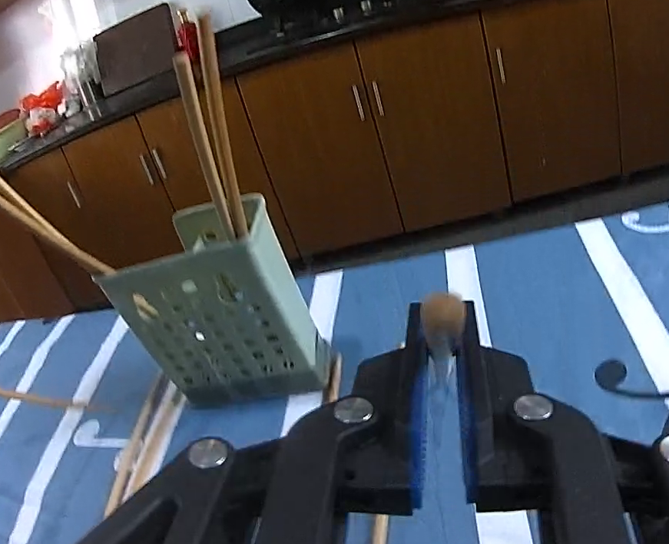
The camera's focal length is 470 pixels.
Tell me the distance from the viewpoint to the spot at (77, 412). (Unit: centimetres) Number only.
42.0
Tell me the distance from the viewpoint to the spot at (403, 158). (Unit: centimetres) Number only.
143.6
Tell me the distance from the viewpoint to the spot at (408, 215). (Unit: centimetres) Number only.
155.3
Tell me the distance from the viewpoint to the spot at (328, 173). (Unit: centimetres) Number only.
148.4
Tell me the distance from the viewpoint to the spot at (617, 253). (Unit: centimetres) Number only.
36.4
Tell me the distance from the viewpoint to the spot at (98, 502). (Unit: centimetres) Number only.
32.0
